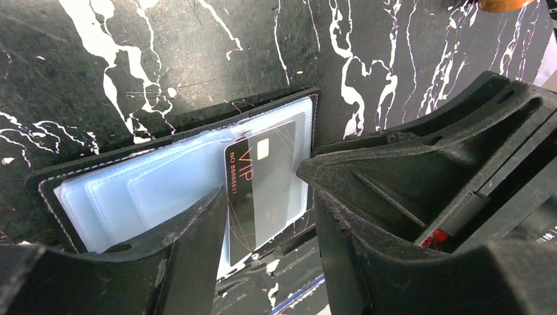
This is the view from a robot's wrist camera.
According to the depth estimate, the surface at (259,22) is 151 mm from the camera.
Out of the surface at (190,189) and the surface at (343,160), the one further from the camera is the surface at (343,160).
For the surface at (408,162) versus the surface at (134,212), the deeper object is the surface at (408,162).
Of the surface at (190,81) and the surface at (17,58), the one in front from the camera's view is the surface at (17,58).
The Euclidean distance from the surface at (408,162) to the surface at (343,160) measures 35 mm.
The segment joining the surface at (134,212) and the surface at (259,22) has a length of 114 mm.
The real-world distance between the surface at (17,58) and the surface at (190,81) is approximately 66 mm.
